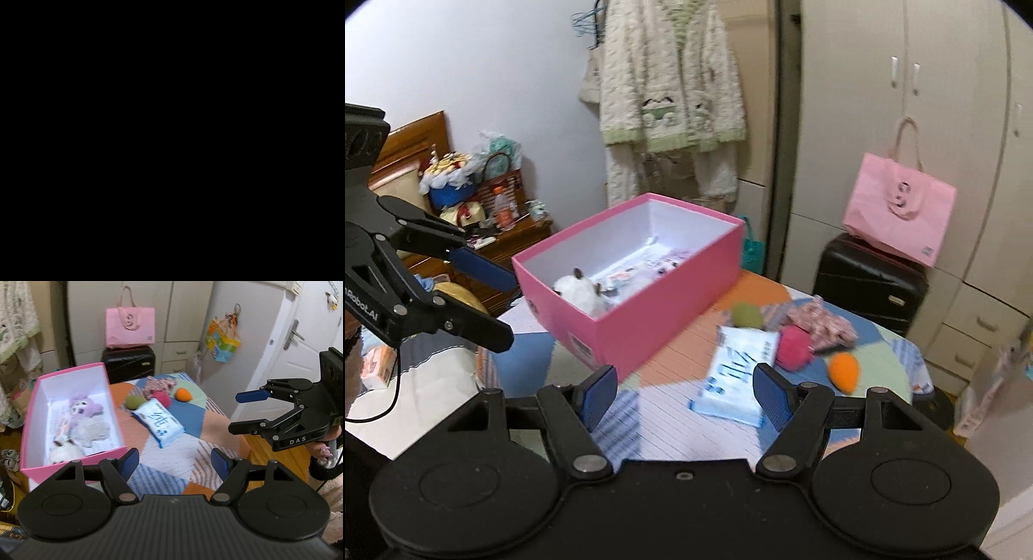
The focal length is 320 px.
What's the front-to-back distance from the pink box @ (671, 296) to the cluttered nightstand @ (510, 236), relative to the camera?
(A) 78 mm
(B) 324 mm
(C) 159 mm
(D) 660 mm
D
What's the front-to-back distance from the tissue pack @ (739, 370) to the white plush @ (579, 291), relative to the camera?
(A) 7 mm
(B) 14 mm
(C) 28 mm
(D) 57 mm
D
What's the front-to-back distance from the green soft ball @ (747, 315) to the surface at (711, 118), relative to the camera?
(A) 642 mm
(B) 396 mm
A
